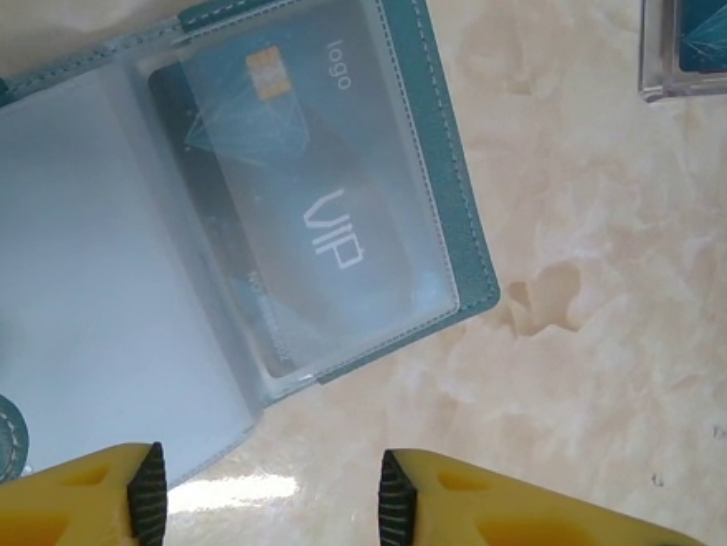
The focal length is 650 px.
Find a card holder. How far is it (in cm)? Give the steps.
Position in the image: (185, 222)
Endpoints: (50, 66), (199, 468)
Apparent size = √((199 - 50)² + (468 - 66)²) = 429 px
Real size ≈ 10.0 cm
Distance from the camera = focal length · real size / apparent size = 650 · 10.0 / 429 = 15.2 cm
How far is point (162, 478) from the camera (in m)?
0.092
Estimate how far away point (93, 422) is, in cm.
14.8
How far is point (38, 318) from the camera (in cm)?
13.8
